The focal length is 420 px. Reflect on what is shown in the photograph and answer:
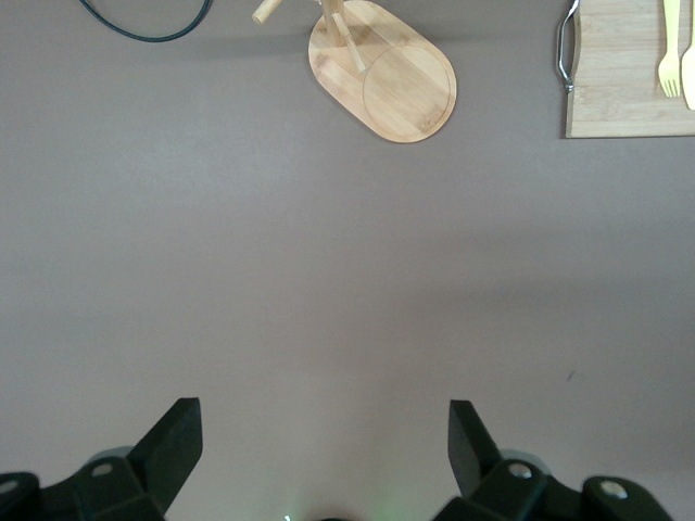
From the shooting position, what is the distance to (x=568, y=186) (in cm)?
60.3

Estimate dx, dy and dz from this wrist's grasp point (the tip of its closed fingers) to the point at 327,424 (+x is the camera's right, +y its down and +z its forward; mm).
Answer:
(-27, 195, 511)

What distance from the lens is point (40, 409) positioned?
680 mm

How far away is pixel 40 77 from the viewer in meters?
0.591

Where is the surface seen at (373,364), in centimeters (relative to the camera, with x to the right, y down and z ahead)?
(3.4, 15.4, 65.6)

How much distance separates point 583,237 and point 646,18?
0.959ft

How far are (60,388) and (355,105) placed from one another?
0.640 metres

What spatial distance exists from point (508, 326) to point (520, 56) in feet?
1.264

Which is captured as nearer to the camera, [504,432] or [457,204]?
[457,204]

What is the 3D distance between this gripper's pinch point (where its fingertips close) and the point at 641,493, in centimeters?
10.4

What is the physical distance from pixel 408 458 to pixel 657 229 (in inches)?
20.30

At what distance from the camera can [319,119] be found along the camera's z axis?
0.594 metres

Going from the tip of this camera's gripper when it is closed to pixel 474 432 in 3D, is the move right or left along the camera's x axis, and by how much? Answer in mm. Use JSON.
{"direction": "right", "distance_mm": 47}

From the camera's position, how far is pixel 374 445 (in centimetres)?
68.0

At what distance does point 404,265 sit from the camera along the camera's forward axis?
24.71 inches

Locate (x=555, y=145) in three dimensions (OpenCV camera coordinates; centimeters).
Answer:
(29.0, -16.9, 59.3)

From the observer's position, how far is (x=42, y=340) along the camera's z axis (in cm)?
65.9

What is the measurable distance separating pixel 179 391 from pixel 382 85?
558mm

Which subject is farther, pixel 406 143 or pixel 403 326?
pixel 403 326

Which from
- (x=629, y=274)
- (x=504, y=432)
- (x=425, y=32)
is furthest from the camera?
(x=504, y=432)

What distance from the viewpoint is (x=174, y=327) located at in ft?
2.137

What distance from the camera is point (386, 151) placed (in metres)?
0.600

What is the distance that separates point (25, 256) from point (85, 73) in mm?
289

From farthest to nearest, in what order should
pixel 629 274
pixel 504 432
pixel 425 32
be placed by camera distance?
pixel 504 432, pixel 629 274, pixel 425 32

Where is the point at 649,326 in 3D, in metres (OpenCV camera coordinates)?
(0.456, 0.093, 0.636)

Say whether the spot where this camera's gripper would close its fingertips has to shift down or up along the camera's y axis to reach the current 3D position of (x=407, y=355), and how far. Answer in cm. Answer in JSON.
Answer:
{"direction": "down", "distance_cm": 7.8}
